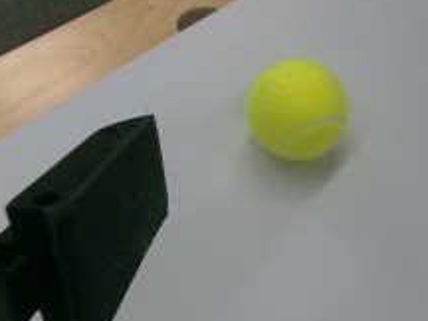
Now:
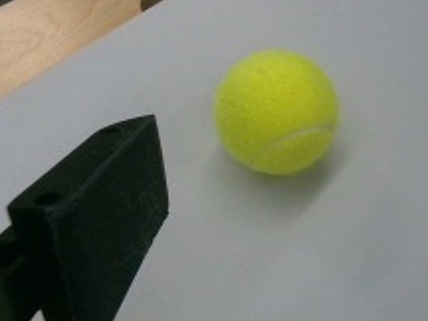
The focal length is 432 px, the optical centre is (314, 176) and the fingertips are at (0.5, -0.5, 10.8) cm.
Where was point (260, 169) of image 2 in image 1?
[283, 155]
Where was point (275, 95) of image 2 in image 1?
[298, 93]
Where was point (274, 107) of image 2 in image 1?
[297, 103]
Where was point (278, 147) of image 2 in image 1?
[299, 135]
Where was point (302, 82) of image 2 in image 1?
[319, 83]
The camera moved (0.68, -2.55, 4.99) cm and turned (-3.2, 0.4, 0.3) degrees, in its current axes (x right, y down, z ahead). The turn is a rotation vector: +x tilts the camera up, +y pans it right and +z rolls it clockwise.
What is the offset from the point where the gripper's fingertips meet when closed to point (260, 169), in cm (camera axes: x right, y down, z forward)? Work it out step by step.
Match in image 1: (283, 155)
Lens distortion: small
Without the rotation = (283, 155) rotated by (3.2, -0.4, -0.3) degrees = (280, 131)
Parallax in y = 131 - 169 = -38 px
Pixels from centre = 131 - 176 = -45 px
Depth = (focal length * move down - pixels from centre * move ahead) / parallax = (432 * (-2.55) - (-45) * 4.99) / (-38) = (-1101.6 - (-224.55)) / (-38) = -877.05 / (-38) = 23.1 cm
Right of the camera = (x - centre x) * depth / focal length = (260 - 314) * 23.1 / 432 = -2.9 cm
Down from the camera = (y - centre y) * depth / focal length = (169 - 176) * 23.1 / 432 = -0.4 cm
From the fingertips = (right, down, depth) - fingertips = (-2.9, -0.4, 23.1) - (0.5, -0.5, 10.8) = (-3.4, 0.1, 12.3) cm
If I closed now, would that point be between the fingertips? no
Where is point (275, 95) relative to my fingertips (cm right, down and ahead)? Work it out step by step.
Match in image 1: (298, 93)
Lens distortion: small
Without the rotation = (298, 93) rotated by (3.2, -0.4, -0.3) degrees = (294, 68)
Parallax in y = 68 - 95 = -27 px
Pixels from centre = 68 - 176 = -108 px
Depth = (focal length * move down - pixels from centre * move ahead) / parallax = (432 * (-2.55) - (-108) * 4.99) / (-27) = (-1101.6 - (-538.92)) / (-27) = -562.68 / (-27) = 20.8 cm
Right of the camera = (x - centre x) * depth / focal length = (275 - 314) * 20.8 / 432 = -1.9 cm
Down from the camera = (y - centre y) * depth / focal length = (95 - 176) * 20.8 / 432 = -3.9 cm
From the fingertips = (right, down, depth) - fingertips = (-1.9, -3.9, 20.8) - (0.5, -0.5, 10.8) = (-2.4, -3.4, 10.0) cm
If I closed now, would that point be between the fingertips? no
